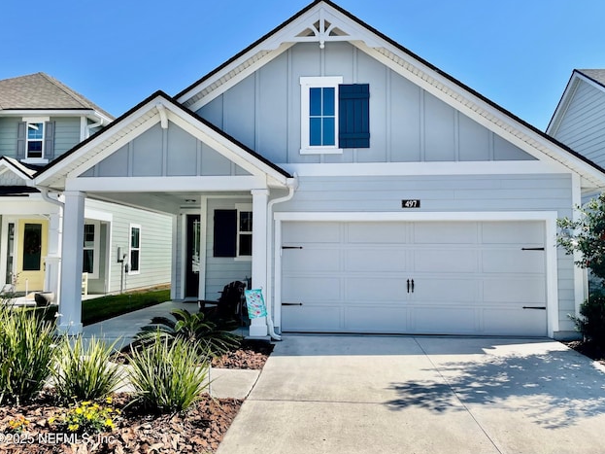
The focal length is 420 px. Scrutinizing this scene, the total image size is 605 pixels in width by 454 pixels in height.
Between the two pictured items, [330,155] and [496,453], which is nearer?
[496,453]

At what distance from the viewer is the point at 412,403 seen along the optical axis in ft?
14.9

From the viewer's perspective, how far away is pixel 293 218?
8.18m

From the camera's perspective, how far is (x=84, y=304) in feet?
38.3

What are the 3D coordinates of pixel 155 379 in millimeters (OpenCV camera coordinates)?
(-1397, 1453, 4045)

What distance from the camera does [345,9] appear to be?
26.7 feet

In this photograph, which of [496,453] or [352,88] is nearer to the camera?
[496,453]

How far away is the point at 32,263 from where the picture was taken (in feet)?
43.7

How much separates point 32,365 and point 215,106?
5850 mm

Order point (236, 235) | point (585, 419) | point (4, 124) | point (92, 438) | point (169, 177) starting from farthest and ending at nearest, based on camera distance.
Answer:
point (4, 124) → point (236, 235) → point (169, 177) → point (585, 419) → point (92, 438)

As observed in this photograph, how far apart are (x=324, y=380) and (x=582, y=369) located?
360 centimetres

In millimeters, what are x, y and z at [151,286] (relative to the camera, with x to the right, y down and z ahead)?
(-6217, 2429, 17414)

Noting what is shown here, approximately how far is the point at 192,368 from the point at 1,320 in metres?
2.32

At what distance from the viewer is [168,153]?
7512mm

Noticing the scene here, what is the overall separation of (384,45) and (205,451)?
733 centimetres

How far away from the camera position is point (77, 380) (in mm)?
4061

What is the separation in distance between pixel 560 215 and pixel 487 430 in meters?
5.35

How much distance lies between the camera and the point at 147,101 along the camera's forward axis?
720 cm

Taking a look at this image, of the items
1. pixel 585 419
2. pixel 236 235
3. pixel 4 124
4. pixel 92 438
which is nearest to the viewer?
pixel 92 438

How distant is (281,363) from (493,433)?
3113 millimetres

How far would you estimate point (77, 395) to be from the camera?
161 inches

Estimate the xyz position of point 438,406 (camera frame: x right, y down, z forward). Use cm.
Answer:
(144, 190, 447)

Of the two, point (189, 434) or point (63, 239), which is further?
point (63, 239)
